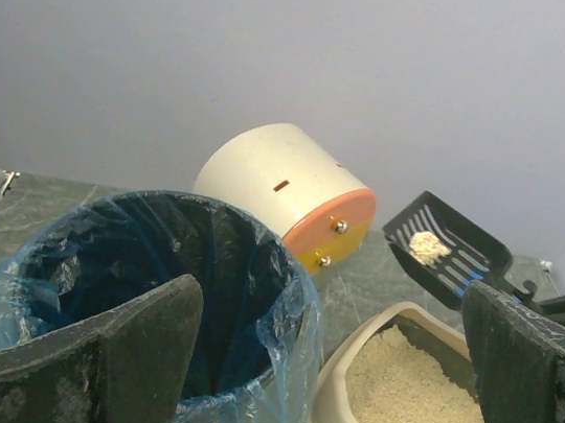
### What is the lateral distance, with direction, from the gripper tips to the bin at (142, 238), in cm? Roughly is fine. Positive means left.
21

### how much distance between gripper fingers and the black slotted scoop at (478, 260)
Report lengths in cm. Roughly is fine.
33

### From the fingertips, how far forward (along the gripper axis) is the bin at (142, 238), in cm? Roughly is fine.
21

